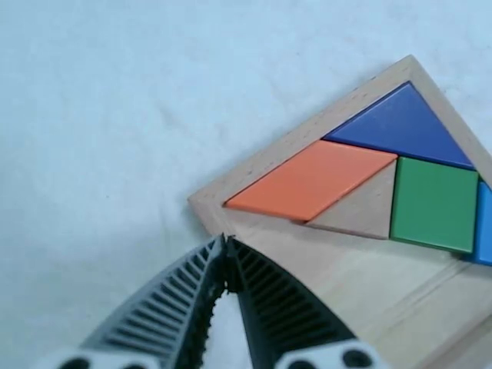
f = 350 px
**Question:** Would the green square at pixel 435,201 make it through a 20 mm-wide passage? (Y/N)
**Answer:** N

**Question:** Not the pixel distance, the real one: how far is the orange parallelogram at pixel 312,181 from the tray at pixel 369,269 in mm?
**Answer:** 44 mm

**Question:** So how far is the dark blue triangle at pixel 403,127 from the green square at pixel 435,201 in mm?
**Answer:** 34 mm

